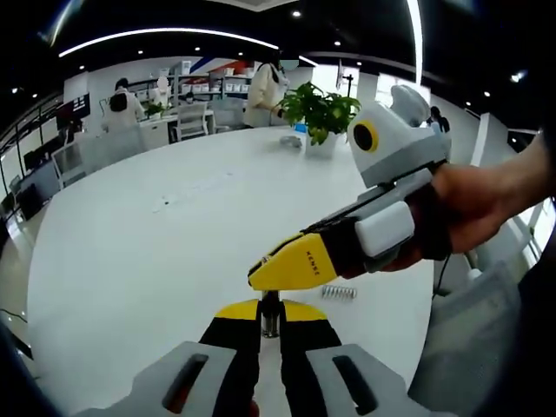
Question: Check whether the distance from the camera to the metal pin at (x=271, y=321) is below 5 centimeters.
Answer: nope

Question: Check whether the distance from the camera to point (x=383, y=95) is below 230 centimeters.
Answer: nope

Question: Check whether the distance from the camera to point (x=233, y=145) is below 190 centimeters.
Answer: yep

